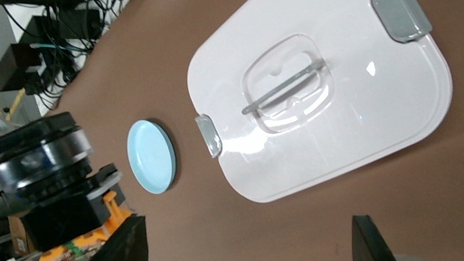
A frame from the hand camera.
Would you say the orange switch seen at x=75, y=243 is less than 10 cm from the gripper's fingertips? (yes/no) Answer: No
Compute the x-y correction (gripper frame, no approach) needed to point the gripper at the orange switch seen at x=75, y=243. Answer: 13.4 cm left, 6.1 cm down
